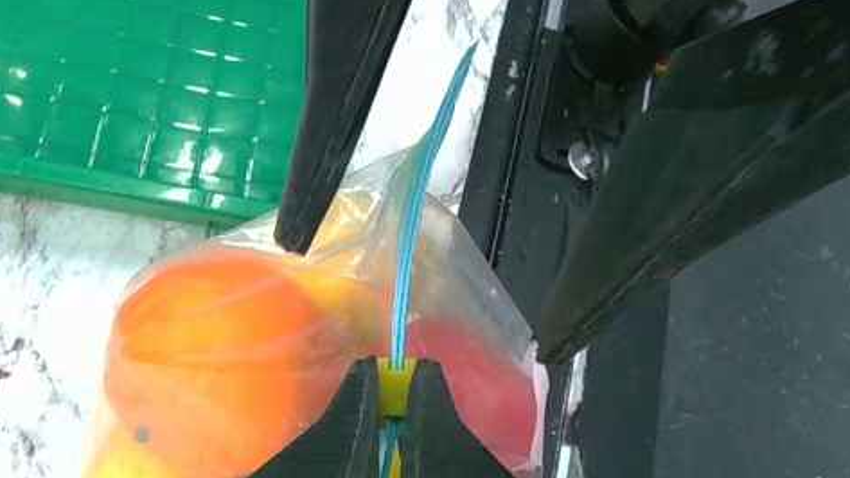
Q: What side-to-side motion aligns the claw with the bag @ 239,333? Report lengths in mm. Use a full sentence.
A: I need to move sideways to line up with the bag @ 239,333, and the move is 49 millimetres left.
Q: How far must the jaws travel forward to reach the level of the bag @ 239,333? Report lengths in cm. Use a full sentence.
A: Depth-wise, along the approach, the bag @ 239,333 lies in front of the fingers by 4.0 centimetres.
